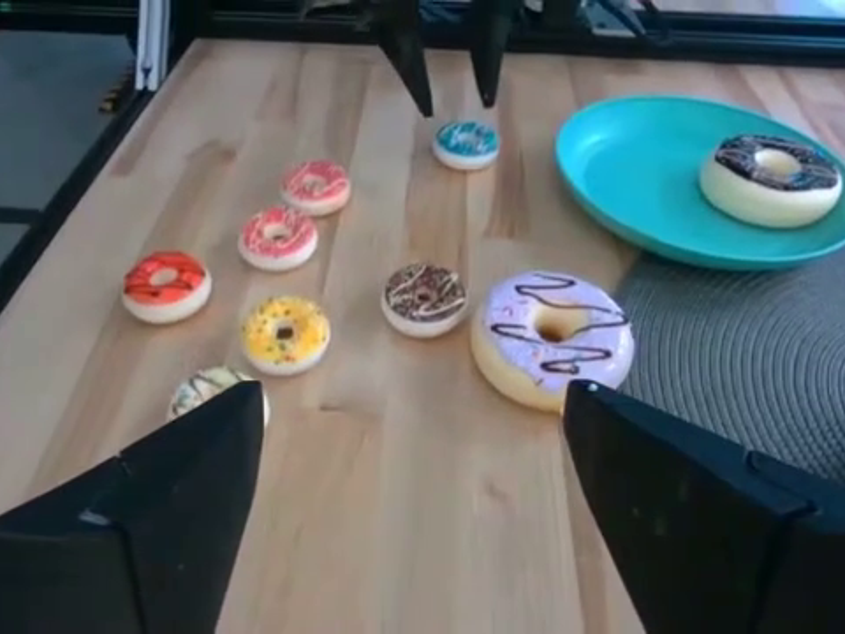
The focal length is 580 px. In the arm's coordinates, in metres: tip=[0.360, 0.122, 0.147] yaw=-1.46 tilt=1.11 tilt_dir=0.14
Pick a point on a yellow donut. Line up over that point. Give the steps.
Yellow donut: at (284, 324)
Where the gripper would land: below the picture
Error right in the picture ~ -0.067 m
Error up in the picture ~ 0.148 m
Picture right, in the arm's axes = (cos(yaw), sin(yaw)) = (cos(-1.46), sin(-1.46)) = (0.111, -0.994)
Picture up, in the arm's axes = (-sin(yaw), cos(yaw)) = (0.994, 0.111)
Move = error right * picture right + error up * picture up = -0.067 * (0.111, -0.994) + 0.148 * (0.994, 0.111) = (0.140, 0.083) m
Goal = tip + move = (0.360, 0.122) + (0.140, 0.083) = (0.500, 0.205) m
Distance to move = sqrt(0.140**2 + 0.083**2) = 0.163 m
Lined up to begin with (within 0.02 m)? 0.163 >= 0.02, so no
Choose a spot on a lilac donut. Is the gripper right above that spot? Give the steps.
Lilac donut: at (550, 331)
Where the gripper would land: below the picture
Error right in the picture ~ 0.076 m
Error up in the picture ~ 0.144 m
Picture right, in the arm's axes = (cos(yaw), sin(yaw)) = (cos(-1.46), sin(-1.46)) = (0.111, -0.994)
Picture up, in the arm's axes = (-sin(yaw), cos(yaw)) = (0.994, 0.111)
Move = error right * picture right + error up * picture up = 0.076 * (0.111, -0.994) + 0.144 * (0.994, 0.111) = (0.152, -0.060) m
Goal = tip + move = (0.360, 0.122) + (0.152, -0.060) = (0.512, 0.062) m
Distance to move = sqrt(0.152**2 + (-0.060)**2) = 0.163 m
Lined up (within 0.02 m)? 0.163 >= 0.02, so no
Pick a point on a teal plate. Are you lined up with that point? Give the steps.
Teal plate: at (636, 141)
Where the gripper would land: below the picture
Error right in the picture ~ 0.189 m
Error up in the picture ~ 0.347 m
Picture right, in the arm's axes = (cos(yaw), sin(yaw)) = (cos(-1.46), sin(-1.46)) = (0.111, -0.994)
Picture up, in the arm's axes = (-sin(yaw), cos(yaw)) = (0.994, 0.111)
Move = error right * picture right + error up * picture up = 0.189 * (0.111, -0.994) + 0.347 * (0.994, 0.111) = (0.366, -0.149) m
Goal = tip + move = (0.360, 0.122) + (0.366, -0.149) = (0.726, -0.027) m
Distance to move = sqrt(0.366**2 + (-0.149)**2) = 0.395 m
Lined up (within 0.02 m)? 0.395 >= 0.02, so no
